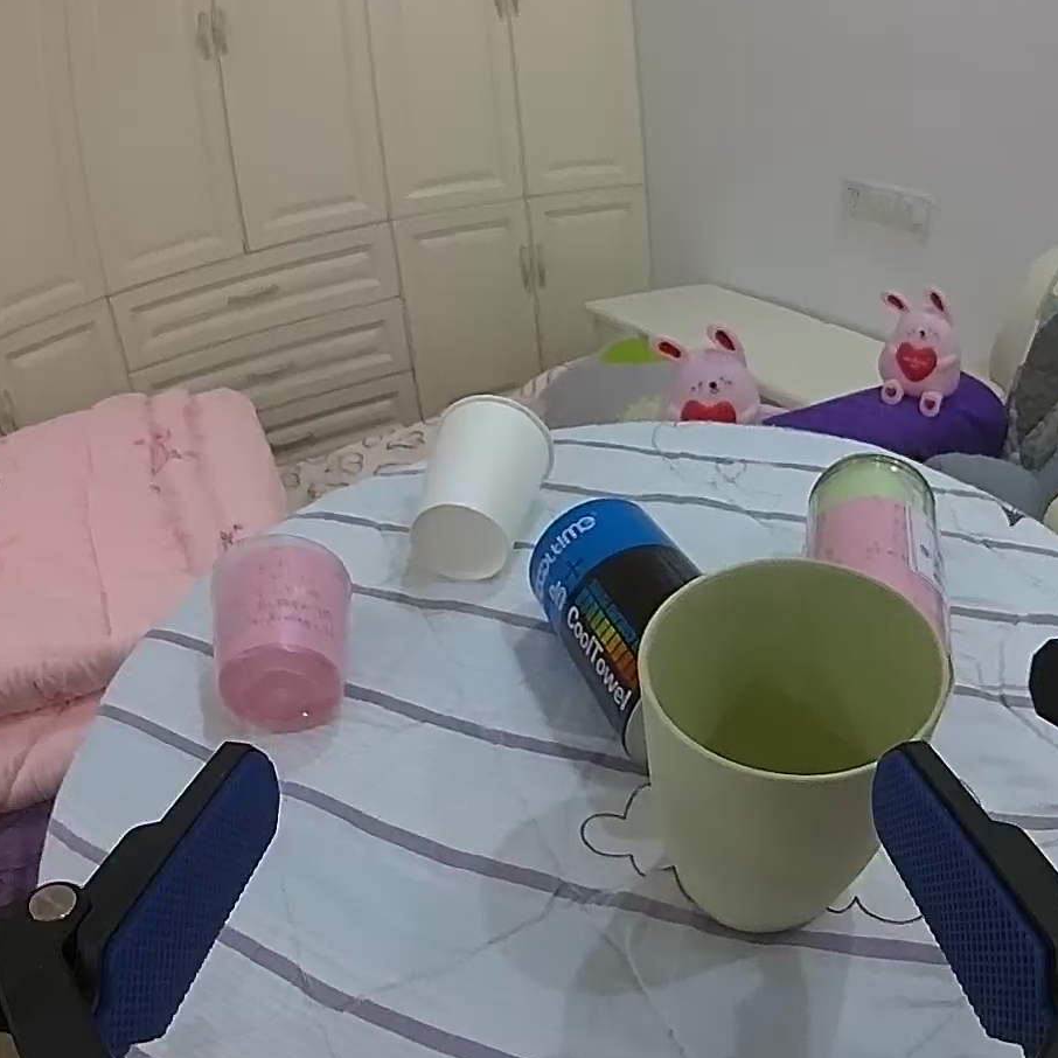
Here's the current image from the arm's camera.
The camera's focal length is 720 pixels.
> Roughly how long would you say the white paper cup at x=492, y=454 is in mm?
105 millimetres.
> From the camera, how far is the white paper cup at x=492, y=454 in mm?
377 millimetres.
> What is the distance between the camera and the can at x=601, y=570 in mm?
281 millimetres.
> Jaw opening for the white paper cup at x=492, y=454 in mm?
57 millimetres.
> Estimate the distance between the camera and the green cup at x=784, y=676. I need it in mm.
212 millimetres.
